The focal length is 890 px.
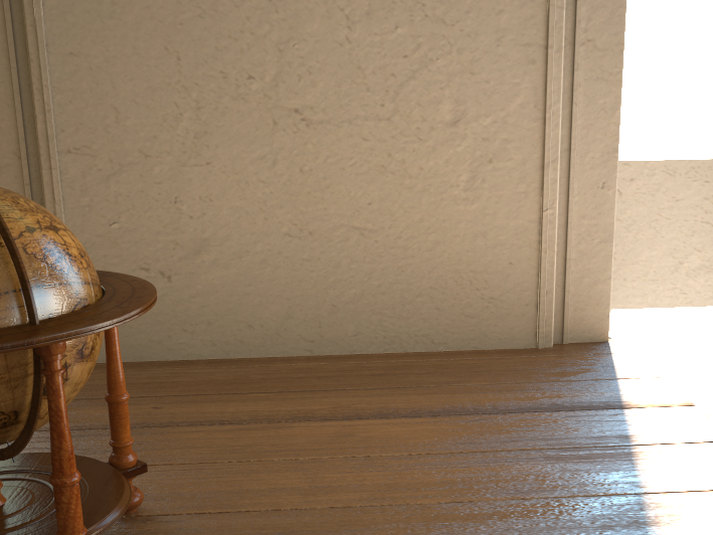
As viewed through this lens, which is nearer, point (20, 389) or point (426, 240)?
point (20, 389)

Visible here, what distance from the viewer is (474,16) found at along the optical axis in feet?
18.0

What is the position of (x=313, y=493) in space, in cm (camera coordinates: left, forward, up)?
(19, 376, -97)

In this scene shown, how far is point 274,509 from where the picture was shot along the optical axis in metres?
3.61

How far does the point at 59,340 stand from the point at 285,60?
3.23 m

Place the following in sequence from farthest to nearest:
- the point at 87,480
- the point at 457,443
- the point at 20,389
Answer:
the point at 457,443 > the point at 87,480 > the point at 20,389

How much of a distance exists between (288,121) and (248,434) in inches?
80.9

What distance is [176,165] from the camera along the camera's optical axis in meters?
5.55

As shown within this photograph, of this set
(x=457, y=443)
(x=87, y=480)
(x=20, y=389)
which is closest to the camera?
(x=20, y=389)

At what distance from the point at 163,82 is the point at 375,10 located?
134cm

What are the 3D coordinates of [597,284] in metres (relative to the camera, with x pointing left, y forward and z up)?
(-1.61, 5.92, -0.11)

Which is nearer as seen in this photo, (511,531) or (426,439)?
(511,531)

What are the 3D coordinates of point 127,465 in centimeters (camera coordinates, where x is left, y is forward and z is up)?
(92, 355, -79)

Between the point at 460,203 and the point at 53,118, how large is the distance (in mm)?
2531

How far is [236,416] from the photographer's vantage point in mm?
4703

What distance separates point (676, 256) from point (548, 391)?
2.44m

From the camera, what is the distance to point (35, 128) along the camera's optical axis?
5.56 metres

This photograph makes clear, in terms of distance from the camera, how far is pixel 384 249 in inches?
225

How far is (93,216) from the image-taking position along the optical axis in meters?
5.59

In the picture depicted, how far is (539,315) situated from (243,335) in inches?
76.3

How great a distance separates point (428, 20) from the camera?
17.9 ft

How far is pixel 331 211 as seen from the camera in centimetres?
566

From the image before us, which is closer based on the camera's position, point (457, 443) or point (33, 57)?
point (457, 443)
